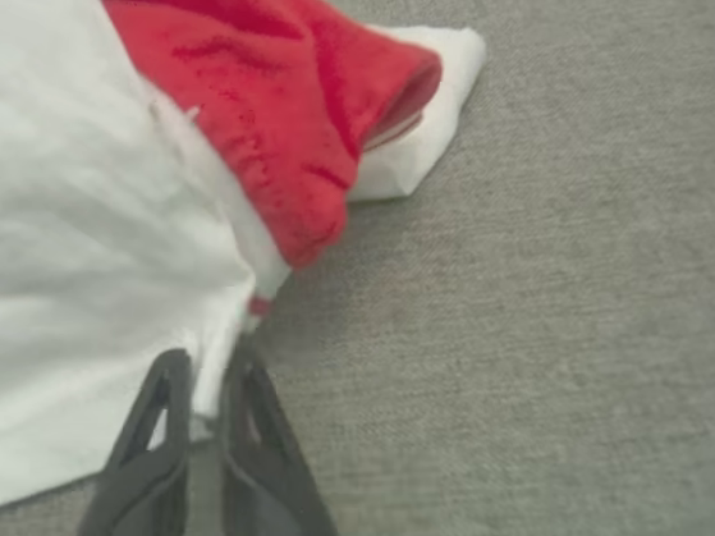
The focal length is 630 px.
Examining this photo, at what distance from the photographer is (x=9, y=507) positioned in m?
0.10

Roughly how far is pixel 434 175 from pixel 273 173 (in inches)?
2.21

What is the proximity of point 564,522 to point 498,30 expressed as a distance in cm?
12.0

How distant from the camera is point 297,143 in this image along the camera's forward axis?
92mm

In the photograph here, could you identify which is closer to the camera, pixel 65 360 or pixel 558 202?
pixel 65 360

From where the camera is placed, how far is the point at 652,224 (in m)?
0.13

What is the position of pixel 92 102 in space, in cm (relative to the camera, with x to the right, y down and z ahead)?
(-3.9, -2.5, 8.8)

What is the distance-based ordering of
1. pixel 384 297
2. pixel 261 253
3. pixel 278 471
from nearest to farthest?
1. pixel 278 471
2. pixel 261 253
3. pixel 384 297

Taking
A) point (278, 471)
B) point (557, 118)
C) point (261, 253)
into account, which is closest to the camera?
point (278, 471)

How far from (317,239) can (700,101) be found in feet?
0.32

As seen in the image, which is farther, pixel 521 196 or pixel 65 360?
pixel 521 196

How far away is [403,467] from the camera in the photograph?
10.3 cm

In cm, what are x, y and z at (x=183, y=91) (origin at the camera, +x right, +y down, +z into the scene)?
(-2.5, -2.6, 9.1)

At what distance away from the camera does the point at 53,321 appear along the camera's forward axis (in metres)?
0.10

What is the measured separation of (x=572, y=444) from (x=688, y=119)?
0.08m

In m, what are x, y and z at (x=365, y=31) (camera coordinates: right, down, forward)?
(0.001, -0.037, 0.104)

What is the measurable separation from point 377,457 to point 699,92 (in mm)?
105

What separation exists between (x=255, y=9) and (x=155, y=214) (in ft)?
0.11

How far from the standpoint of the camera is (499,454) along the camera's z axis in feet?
0.34

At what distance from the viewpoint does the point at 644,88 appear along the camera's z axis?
6.06 inches

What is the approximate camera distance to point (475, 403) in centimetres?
11.0

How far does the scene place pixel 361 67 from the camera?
3.97 inches

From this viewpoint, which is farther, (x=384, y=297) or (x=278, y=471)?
(x=384, y=297)
